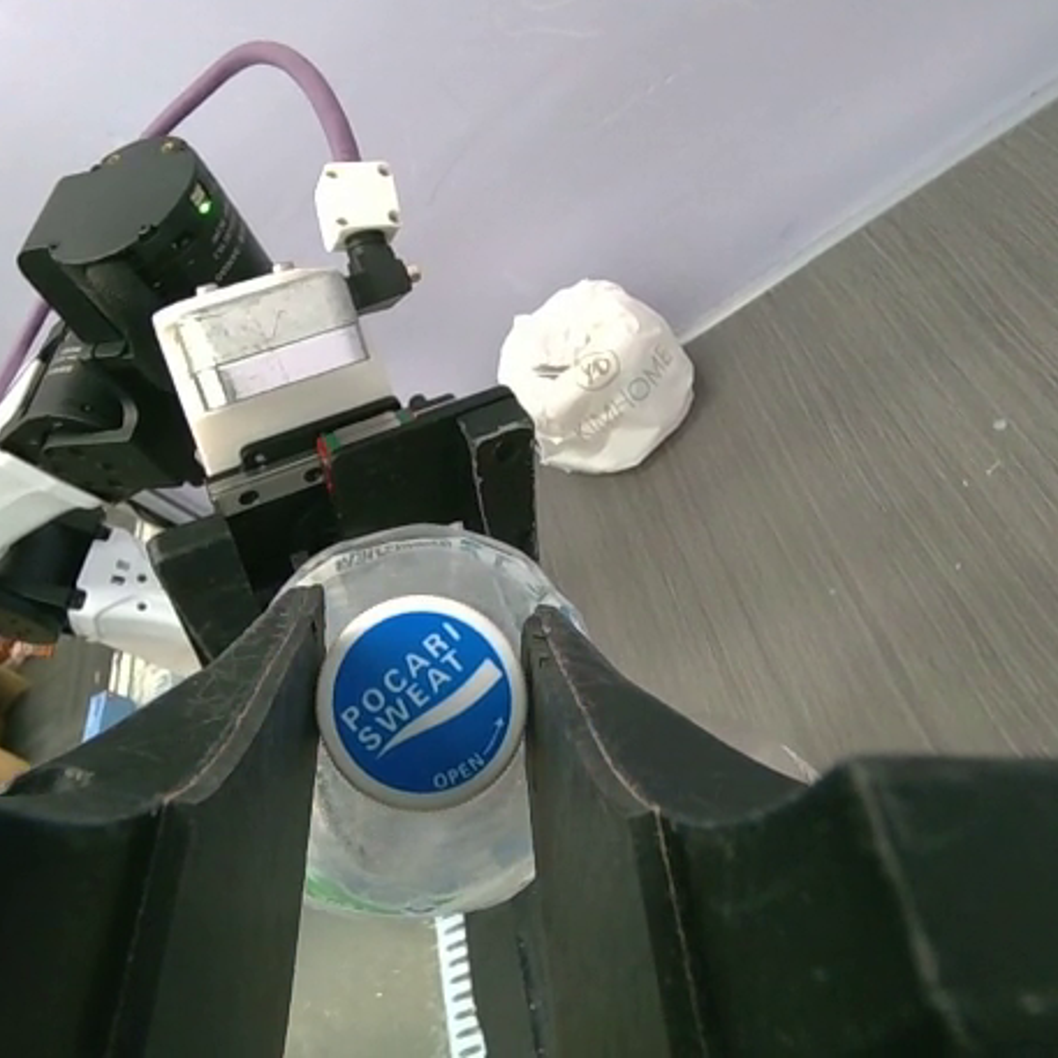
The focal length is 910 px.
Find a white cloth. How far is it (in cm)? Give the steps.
Location: (593, 364)
Opposite edges: (550, 300), (644, 456)
Size in the image = √((644 - 550)² + (456 - 300)²) = 182 px
True size ≈ 14.5 cm
Distance from the camera = focal length · true size / size in the image = 910 · 14.5 / 182 = 72.5 cm
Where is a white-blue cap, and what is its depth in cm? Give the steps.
Location: (420, 677)
Opposite edges: (422, 596), (422, 809)
Size in the image = 809 - 596 = 213 px
True size ≈ 3.0 cm
Distance from the camera = focal length · true size / size in the image = 910 · 3.0 / 213 = 12.8 cm
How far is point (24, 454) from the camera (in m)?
0.38
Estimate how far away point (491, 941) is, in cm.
60.5
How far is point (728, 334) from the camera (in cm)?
73.4
